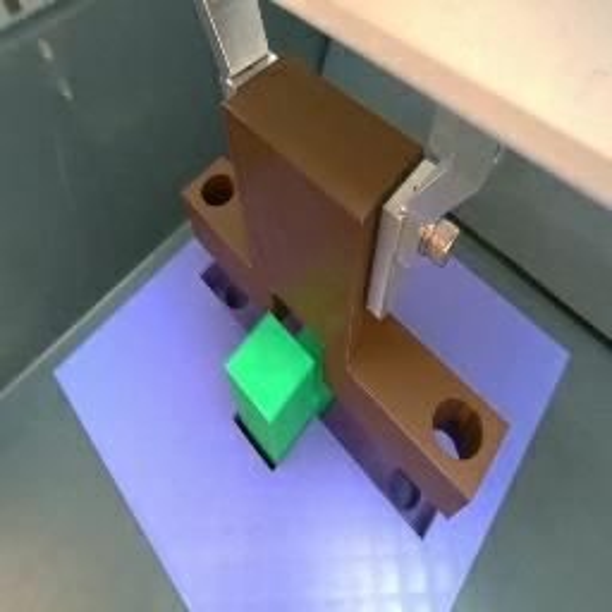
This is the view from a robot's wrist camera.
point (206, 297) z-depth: 25.0 cm
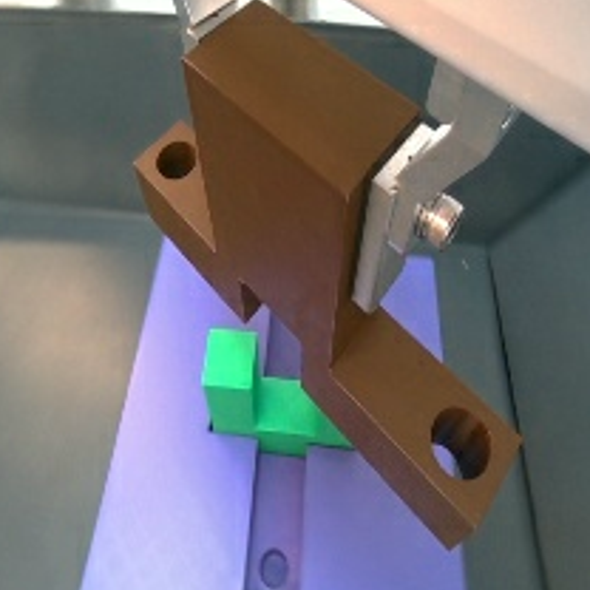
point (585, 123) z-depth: 6.4 cm
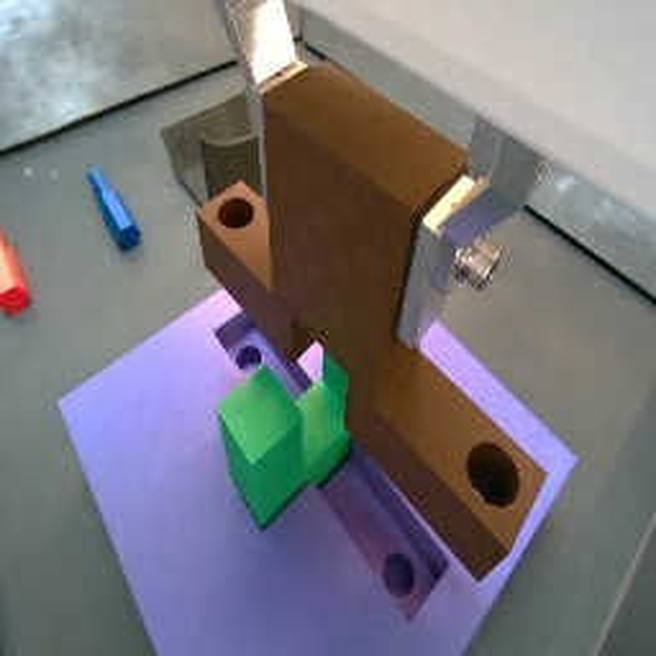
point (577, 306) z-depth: 38.1 cm
